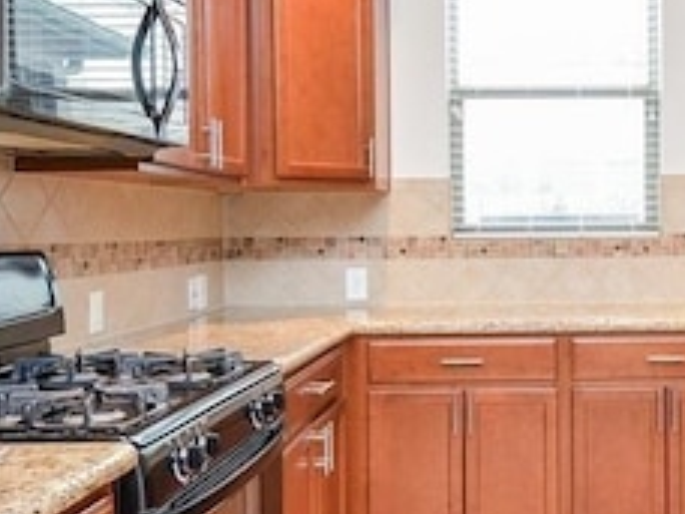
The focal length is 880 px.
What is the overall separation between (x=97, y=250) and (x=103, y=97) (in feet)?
3.36

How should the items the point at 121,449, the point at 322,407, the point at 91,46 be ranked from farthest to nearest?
the point at 322,407
the point at 91,46
the point at 121,449

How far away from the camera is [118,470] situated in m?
1.38

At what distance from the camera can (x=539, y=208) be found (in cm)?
349

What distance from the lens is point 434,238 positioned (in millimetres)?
3554

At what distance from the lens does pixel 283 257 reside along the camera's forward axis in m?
3.66

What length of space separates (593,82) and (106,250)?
1.92 meters

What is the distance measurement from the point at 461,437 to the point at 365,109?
123 centimetres

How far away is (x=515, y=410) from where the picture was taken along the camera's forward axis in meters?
2.90

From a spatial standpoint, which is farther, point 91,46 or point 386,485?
point 386,485

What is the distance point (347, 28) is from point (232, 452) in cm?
185

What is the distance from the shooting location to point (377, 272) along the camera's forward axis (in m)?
3.60

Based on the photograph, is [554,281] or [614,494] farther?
[554,281]

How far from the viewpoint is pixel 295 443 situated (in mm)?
2380

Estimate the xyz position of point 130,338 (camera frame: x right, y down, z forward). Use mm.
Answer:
(-599, 241, 2862)

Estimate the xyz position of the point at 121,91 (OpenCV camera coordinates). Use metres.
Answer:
(-0.41, -0.33, 1.87)

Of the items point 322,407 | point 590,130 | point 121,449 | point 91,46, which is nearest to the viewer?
point 121,449

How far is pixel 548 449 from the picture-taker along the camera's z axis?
288 centimetres

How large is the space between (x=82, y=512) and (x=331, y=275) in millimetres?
2325

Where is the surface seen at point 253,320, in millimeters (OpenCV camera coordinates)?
(-277, 218, 3218)

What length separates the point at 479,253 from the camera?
138 inches

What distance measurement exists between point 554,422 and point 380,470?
603mm
